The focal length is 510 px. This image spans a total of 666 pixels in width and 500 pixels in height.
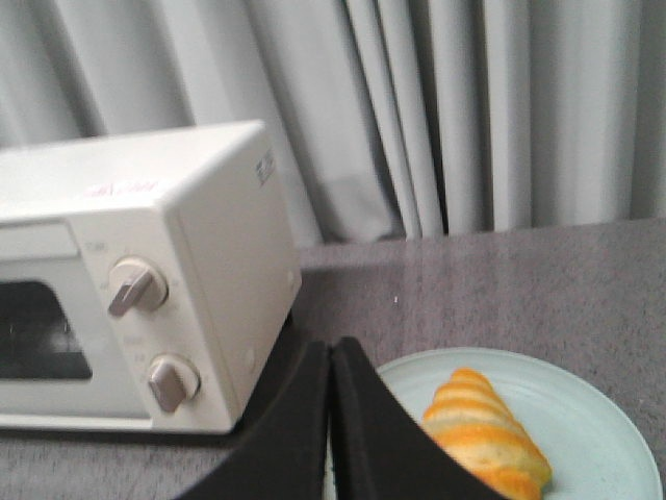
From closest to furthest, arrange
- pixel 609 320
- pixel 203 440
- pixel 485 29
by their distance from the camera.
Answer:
pixel 203 440 < pixel 609 320 < pixel 485 29

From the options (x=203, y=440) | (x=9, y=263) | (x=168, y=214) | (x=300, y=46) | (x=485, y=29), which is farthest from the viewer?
(x=300, y=46)

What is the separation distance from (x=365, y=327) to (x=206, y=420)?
0.609 feet

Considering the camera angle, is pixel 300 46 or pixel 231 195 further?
pixel 300 46

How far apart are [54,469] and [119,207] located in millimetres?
233

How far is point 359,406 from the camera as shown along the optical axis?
3.26 inches

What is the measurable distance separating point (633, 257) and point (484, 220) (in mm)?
175

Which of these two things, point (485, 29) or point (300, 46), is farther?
point (300, 46)

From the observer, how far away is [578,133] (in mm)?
596

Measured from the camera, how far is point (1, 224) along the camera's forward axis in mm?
317

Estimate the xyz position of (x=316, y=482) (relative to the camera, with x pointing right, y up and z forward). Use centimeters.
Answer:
(-0.3, -3.0, 6.3)

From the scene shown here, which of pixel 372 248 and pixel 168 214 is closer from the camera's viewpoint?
pixel 168 214

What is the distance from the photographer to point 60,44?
0.663 metres

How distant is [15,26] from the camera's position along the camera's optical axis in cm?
63.0

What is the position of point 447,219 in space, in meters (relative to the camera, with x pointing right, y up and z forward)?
(0.142, 0.026, 0.653)

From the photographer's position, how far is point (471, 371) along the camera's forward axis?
379mm

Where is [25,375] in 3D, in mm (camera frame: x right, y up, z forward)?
(-230, -100, 379)

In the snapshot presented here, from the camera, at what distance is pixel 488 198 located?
0.641 m

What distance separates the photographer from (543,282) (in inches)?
20.24

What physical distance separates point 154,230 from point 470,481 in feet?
0.866

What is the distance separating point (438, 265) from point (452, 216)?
0.299ft

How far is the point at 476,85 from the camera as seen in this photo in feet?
1.930

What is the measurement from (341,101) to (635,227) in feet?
1.215
